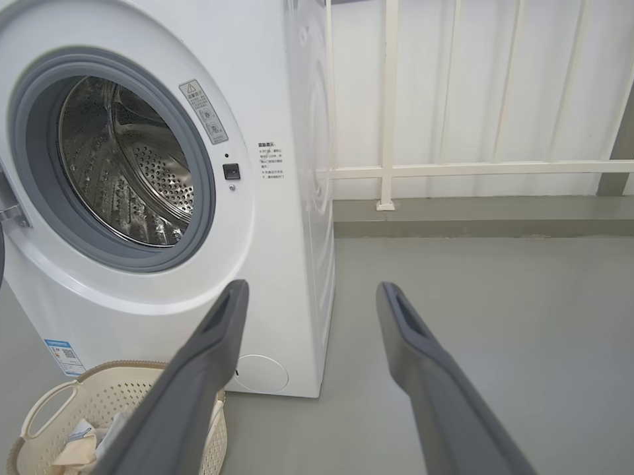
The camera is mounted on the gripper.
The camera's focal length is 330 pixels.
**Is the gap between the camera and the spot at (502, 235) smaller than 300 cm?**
yes

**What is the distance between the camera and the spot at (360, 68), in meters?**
1.065 m

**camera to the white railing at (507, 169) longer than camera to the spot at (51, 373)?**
yes

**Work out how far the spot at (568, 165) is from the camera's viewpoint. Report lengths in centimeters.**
112.0 cm

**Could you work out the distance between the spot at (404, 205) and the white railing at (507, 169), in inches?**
14.4 in

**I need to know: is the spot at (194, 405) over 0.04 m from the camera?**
yes

